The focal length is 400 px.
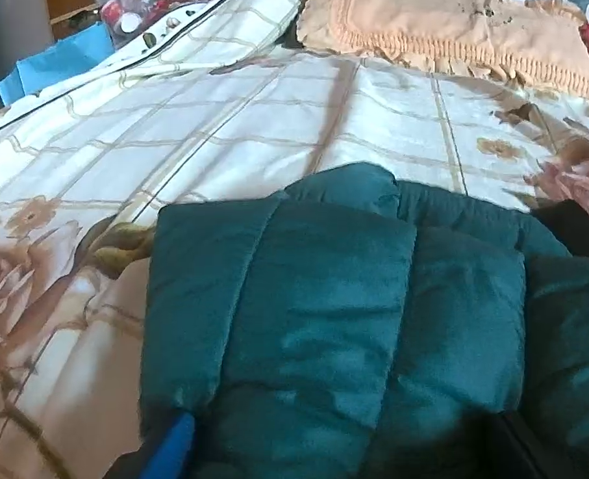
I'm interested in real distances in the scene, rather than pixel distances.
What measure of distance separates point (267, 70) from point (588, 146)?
403mm

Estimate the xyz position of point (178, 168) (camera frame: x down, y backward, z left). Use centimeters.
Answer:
(-5.7, -30.2, 9.1)

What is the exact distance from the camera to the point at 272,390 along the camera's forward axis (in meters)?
0.096

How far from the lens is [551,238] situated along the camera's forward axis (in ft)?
0.547

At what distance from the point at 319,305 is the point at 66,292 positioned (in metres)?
0.169

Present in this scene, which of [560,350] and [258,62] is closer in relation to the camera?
[560,350]

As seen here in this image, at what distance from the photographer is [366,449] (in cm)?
8.6

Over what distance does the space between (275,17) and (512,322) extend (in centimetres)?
83.2

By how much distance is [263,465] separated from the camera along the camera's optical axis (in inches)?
3.37

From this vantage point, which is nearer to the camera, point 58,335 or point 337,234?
point 337,234

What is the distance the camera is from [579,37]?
0.686 meters

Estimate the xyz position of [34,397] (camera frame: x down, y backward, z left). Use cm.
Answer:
(6.8, -15.3, 12.9)

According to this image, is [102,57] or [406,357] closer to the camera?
[406,357]

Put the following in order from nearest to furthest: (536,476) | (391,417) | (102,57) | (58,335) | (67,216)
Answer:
(536,476) < (391,417) < (58,335) < (67,216) < (102,57)

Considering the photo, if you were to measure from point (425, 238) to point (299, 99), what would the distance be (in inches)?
12.72

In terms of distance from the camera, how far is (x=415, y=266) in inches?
4.60

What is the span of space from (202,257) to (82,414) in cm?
9.4

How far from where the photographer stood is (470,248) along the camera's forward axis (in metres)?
0.122

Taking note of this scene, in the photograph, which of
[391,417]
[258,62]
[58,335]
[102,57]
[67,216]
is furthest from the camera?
[102,57]

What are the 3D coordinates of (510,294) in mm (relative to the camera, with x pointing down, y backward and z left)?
(15, -110, -66)

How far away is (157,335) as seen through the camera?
4.65 inches

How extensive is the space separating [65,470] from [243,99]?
383 millimetres

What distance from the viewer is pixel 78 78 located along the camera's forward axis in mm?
547
